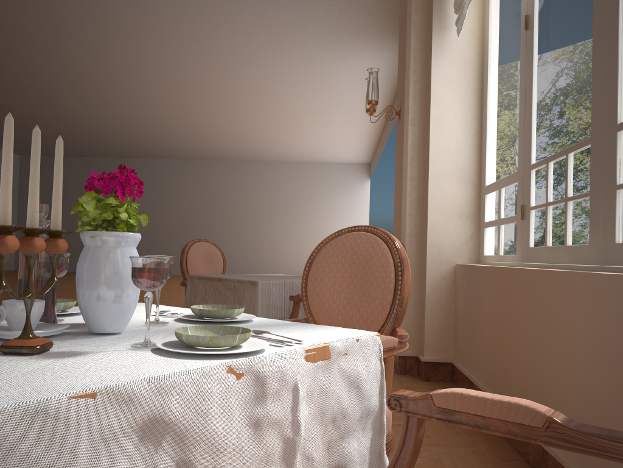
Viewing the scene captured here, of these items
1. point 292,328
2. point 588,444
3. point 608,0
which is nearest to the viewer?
point 588,444

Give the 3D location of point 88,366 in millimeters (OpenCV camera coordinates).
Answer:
(-281, 158, 679)

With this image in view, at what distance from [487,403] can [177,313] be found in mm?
726

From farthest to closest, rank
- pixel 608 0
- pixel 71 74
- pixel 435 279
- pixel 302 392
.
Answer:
pixel 71 74 → pixel 435 279 → pixel 608 0 → pixel 302 392

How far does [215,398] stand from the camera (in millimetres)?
706

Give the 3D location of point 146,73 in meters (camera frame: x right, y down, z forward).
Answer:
(-2.96, -3.00, 9.70)

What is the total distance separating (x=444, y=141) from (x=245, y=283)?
1.70m

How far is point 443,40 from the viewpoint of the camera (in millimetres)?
3706

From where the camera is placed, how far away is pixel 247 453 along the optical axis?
758 mm

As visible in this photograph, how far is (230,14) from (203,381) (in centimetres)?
732

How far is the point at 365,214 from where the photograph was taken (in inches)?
719

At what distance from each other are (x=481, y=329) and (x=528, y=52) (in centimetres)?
149

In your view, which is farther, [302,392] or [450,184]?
[450,184]

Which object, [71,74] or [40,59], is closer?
[40,59]

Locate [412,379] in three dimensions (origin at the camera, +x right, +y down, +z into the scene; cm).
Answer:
(69, 95, 368)

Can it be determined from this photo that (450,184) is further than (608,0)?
Yes

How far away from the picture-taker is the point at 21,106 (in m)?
12.2

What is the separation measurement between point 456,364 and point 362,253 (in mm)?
2069

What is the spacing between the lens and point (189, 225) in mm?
18525

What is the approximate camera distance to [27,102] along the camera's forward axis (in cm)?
1187

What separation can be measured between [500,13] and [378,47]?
5.06 m

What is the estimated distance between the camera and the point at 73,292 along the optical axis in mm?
10000

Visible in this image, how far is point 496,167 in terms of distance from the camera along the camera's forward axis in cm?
334
